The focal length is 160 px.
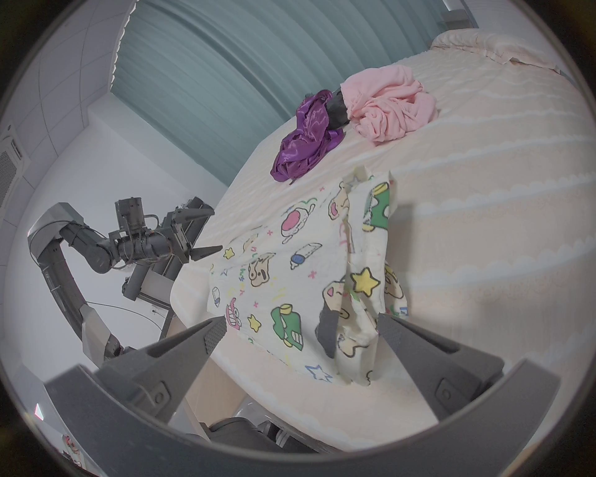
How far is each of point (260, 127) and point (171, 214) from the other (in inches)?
67.66

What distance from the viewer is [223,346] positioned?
0.23 m

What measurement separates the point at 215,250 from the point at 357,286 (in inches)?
12.73

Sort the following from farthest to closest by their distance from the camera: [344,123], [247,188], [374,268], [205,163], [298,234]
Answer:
[205,163] → [247,188] → [344,123] → [298,234] → [374,268]

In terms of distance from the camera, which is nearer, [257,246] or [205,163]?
[257,246]

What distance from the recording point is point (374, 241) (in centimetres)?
11.0

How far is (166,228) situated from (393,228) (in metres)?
0.36

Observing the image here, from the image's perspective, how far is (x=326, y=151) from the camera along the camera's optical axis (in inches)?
14.00

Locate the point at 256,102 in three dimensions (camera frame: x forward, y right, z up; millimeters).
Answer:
(1255, -404, 1346)

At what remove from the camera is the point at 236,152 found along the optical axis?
1876 mm

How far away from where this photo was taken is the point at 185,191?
6.570ft

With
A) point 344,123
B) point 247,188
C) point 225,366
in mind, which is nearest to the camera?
point 225,366

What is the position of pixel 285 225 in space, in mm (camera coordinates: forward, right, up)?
(201, -16, 17)

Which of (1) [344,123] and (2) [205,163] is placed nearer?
(1) [344,123]

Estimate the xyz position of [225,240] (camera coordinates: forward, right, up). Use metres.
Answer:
(0.485, -0.231, -0.005)

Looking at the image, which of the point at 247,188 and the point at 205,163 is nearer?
the point at 247,188

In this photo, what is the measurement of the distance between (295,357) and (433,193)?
21.9 cm

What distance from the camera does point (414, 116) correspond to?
0.20 m

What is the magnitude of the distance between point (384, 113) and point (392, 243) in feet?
0.77

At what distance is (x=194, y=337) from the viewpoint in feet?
0.19

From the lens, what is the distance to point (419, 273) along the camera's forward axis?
0.12m

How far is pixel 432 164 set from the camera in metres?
0.16

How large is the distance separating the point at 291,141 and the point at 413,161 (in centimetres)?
29.9
